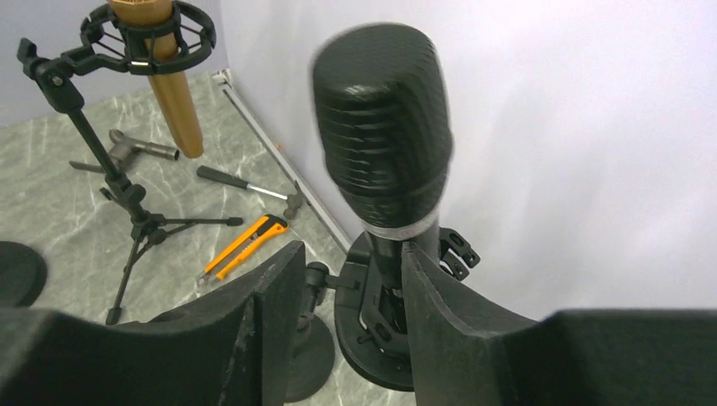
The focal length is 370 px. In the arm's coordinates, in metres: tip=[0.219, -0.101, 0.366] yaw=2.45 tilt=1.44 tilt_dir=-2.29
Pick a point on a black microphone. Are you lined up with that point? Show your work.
Black microphone: pixel (380, 95)
Going straight down, the gripper lands at: (305, 369)
Gap right in the picture ≈ -0.003 m
Gap up in the picture ≈ 0.012 m
Picture right, in the arm's axes = (cos(yaw), sin(yaw)) = (cos(2.45), sin(2.45)) = (-0.770, 0.638)
Picture up, in the arm's axes = (-sin(yaw), cos(yaw)) = (-0.638, -0.770)
Move = gap right × picture right + gap up × picture up = -0.003 × (-0.770, 0.638) + 0.012 × (-0.638, -0.770) = (-0.005, -0.011) m
New position = tip + move = (0.219, -0.101) + (-0.005, -0.011) = (0.214, -0.112) m
Length of the move = √((-0.005)² + (-0.011)²) = 0.012 m
Lined up (within 0.02 m)? 0.012 < 0.02, so yes
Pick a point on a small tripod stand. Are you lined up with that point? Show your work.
Small tripod stand: pixel (51, 72)
Going straight down, the gripper lands at: (305, 369)
Gap right in the picture ≈ -0.208 m
Gap up in the picture ≈ 0.149 m
Picture right, in the arm's axes = (cos(yaw), sin(yaw)) = (cos(2.45), sin(2.45)) = (-0.770, 0.638)
Picture up, in the arm's axes = (-sin(yaw), cos(yaw)) = (-0.638, -0.770)
Move = gap right × picture right + gap up × picture up = -0.208 × (-0.770, 0.638) + 0.149 × (-0.638, -0.770) = (0.065, -0.247) m
New position = tip + move = (0.219, -0.101) + (0.065, -0.247) = (0.284, -0.348) m
Length of the move = √(0.065² + (-0.247)²) = 0.255 m
Lined up (within 0.02 m)? 0.255 ≥ 0.02, so no
